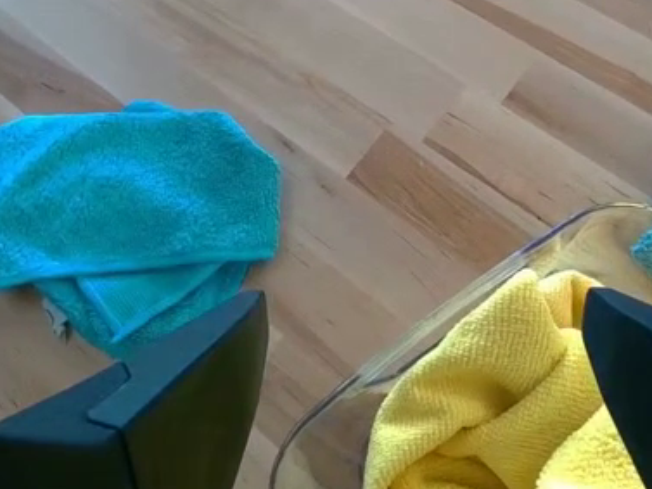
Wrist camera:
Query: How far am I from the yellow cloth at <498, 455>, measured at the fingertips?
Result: 102 mm
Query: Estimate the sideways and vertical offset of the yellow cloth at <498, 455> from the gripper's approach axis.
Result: Right: 29 mm, down: 83 mm
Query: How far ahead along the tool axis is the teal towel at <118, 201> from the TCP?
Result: 190 mm
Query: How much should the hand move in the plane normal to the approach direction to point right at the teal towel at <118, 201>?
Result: Left: 153 mm, down: 42 mm
